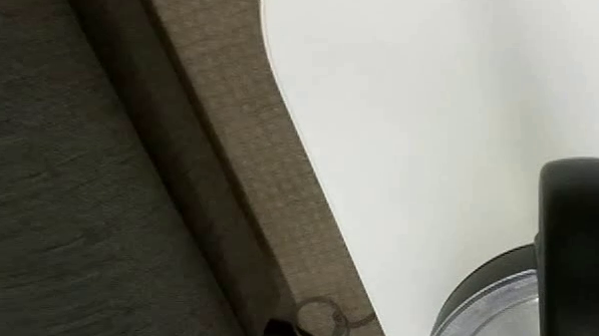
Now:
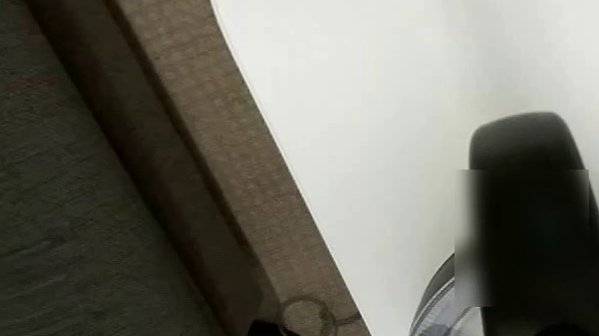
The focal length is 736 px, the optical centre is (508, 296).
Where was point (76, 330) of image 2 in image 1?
[106, 324]
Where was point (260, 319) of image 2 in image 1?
[276, 318]
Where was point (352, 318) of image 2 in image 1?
[364, 321]
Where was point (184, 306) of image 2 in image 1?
[206, 304]
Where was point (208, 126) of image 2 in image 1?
[235, 131]
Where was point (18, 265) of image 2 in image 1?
[55, 260]
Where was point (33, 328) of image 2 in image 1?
[66, 320]
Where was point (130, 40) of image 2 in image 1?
[166, 46]
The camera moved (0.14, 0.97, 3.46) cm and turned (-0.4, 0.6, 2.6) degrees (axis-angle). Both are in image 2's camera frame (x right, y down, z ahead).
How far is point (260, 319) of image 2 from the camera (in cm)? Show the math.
Match in image 1: (276, 318)
Lens distortion: small
With the camera's turn undone = (276, 318) rotated by (0.4, -0.6, -2.6) degrees = (269, 324)
Parallax in x = 269 − 260 = 9 px, too small to triangulate
Depth ≈ 121.5 cm
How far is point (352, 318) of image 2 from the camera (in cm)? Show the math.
Match in image 1: (364, 321)
Lens distortion: small
With the camera's turn undone = (364, 321) rotated by (0.4, -0.6, -2.6) degrees = (357, 323)
Parallax in x = 357 − 352 = 5 px, too small to triangulate
Depth ≈ 123.3 cm
